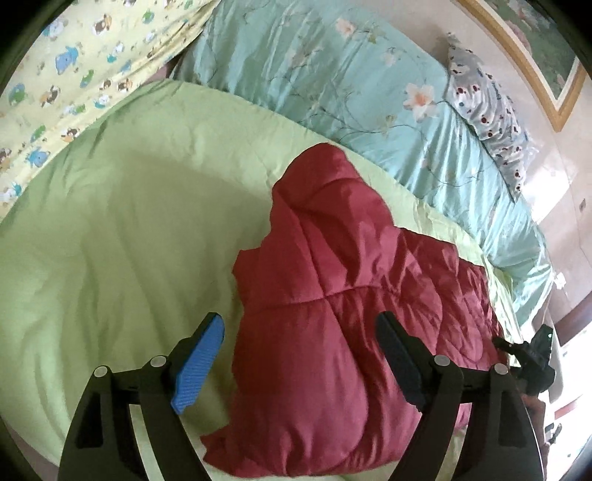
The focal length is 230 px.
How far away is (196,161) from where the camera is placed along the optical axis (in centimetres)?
36.9

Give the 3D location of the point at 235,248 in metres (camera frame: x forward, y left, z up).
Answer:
(0.301, 0.079, 0.000)

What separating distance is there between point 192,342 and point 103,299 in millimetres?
196

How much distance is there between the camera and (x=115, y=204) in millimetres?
250

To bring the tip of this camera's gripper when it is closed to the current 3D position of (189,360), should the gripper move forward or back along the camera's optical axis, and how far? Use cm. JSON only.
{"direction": "back", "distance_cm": 5.7}

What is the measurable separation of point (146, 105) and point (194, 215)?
13.89 inches

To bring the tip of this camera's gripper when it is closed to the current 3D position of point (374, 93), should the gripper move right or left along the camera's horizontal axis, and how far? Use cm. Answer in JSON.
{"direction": "right", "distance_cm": 21.7}

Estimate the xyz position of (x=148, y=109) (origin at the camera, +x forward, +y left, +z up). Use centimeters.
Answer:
(37.5, 32.9, 31.1)

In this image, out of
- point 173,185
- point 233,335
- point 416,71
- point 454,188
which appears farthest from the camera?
point 454,188

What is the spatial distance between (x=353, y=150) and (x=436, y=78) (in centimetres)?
36.8

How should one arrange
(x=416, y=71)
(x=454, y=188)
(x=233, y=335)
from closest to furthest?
1. (x=233, y=335)
2. (x=416, y=71)
3. (x=454, y=188)

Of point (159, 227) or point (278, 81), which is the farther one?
point (278, 81)

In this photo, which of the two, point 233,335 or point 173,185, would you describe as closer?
point 233,335

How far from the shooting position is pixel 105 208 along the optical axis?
9.40 inches

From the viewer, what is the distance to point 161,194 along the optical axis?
11.70 inches

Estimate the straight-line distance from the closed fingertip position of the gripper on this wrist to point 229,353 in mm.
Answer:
132

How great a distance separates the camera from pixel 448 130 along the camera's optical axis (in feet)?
1.842

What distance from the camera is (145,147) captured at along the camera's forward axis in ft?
1.075

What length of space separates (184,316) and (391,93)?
69.3 cm

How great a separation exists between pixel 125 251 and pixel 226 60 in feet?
1.849

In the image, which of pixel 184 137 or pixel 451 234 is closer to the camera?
pixel 184 137

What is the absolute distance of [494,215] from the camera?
29.58 inches

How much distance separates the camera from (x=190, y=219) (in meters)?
0.296

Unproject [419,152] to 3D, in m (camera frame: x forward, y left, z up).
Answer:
(0.622, -0.392, 0.303)

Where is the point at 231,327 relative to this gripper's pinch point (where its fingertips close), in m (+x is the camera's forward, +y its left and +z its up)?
(0.105, 0.069, -0.050)

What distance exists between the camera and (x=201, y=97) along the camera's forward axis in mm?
472
